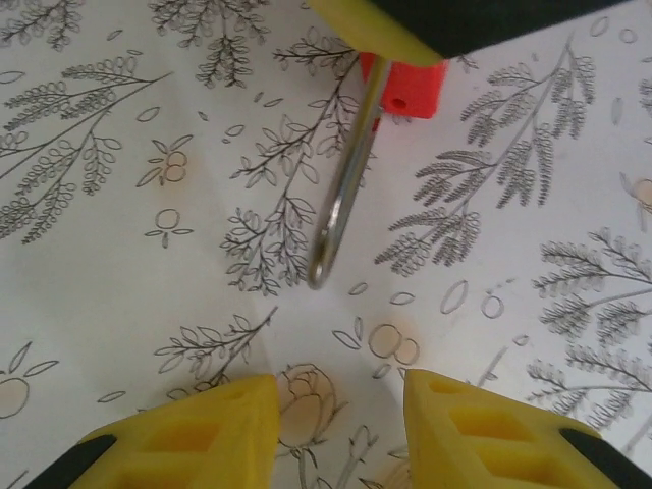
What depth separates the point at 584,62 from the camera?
0.447 ft

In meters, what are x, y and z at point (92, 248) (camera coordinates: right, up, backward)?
(-0.059, -0.001, -0.097)

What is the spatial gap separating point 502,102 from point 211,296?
0.352 feet

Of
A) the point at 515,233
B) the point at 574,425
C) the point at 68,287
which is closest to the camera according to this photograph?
the point at 574,425

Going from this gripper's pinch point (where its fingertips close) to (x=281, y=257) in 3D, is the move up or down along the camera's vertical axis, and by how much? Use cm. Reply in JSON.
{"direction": "up", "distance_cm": 3.1}

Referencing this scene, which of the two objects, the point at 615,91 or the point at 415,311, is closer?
the point at 415,311

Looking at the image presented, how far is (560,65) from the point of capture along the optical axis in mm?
134

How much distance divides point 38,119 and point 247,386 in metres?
0.09

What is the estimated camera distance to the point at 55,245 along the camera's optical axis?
9.6 centimetres

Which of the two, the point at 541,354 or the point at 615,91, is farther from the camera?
the point at 615,91

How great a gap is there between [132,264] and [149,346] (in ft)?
0.07

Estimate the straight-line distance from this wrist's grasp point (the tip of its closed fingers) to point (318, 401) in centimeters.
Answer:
0.7

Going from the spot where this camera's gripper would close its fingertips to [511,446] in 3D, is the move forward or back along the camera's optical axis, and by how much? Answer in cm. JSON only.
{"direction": "back", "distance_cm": 3.4}

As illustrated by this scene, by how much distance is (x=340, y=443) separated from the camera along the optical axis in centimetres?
9.5

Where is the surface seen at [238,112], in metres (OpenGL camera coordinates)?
(-0.026, 0.038, -0.112)

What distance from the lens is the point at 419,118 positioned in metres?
0.12

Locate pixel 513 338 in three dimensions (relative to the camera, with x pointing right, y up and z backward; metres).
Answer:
(0.050, -0.026, -0.108)

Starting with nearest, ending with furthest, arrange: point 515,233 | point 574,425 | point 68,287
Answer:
point 574,425 → point 68,287 → point 515,233

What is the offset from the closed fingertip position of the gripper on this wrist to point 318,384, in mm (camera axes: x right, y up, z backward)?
(-5, 0, -4)

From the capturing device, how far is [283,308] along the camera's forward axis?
0.10 meters

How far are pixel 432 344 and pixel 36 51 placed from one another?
5.25 inches

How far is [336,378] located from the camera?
99 mm

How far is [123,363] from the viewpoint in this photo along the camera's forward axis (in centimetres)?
9.2

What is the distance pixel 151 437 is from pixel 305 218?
0.06 metres

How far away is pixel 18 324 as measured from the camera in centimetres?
9.1

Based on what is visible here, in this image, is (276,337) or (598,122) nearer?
(276,337)

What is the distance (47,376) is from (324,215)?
0.08 metres
